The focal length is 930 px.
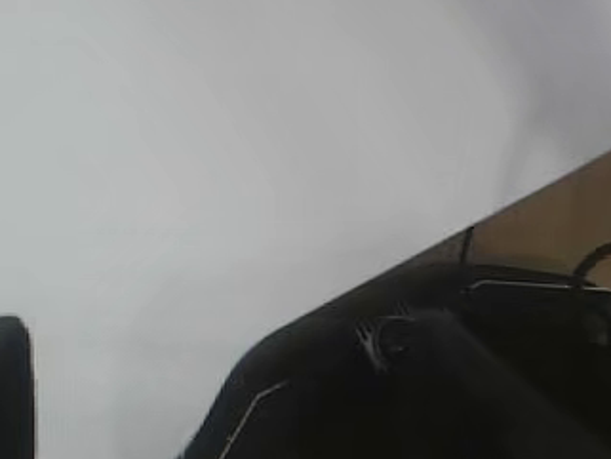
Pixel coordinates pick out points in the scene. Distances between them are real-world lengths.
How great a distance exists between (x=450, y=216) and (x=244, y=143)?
0.291 ft

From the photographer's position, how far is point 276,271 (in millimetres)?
373

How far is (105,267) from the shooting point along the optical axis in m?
0.36

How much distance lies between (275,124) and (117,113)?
64 mm

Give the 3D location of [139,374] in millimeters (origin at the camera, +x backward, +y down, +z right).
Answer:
(-358, 55, -63)

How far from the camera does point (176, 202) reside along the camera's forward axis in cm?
36.8

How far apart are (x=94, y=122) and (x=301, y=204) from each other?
0.09 meters

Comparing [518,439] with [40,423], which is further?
[40,423]

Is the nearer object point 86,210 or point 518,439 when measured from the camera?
point 518,439

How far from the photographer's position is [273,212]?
376 mm

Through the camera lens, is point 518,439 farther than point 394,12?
No

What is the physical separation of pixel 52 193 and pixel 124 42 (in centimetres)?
6.8

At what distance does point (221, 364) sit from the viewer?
36.5 centimetres

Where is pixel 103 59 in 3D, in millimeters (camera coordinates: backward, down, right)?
(-368, -68, -81)

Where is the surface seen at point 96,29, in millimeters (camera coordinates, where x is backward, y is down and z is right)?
(-368, -81, -85)

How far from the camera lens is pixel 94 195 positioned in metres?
0.36

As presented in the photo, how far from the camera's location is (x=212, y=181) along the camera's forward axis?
372 mm

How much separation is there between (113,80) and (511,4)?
0.17 meters

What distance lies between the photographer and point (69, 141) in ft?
1.19

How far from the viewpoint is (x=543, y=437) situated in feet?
0.30

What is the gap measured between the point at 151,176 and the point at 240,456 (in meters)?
0.64
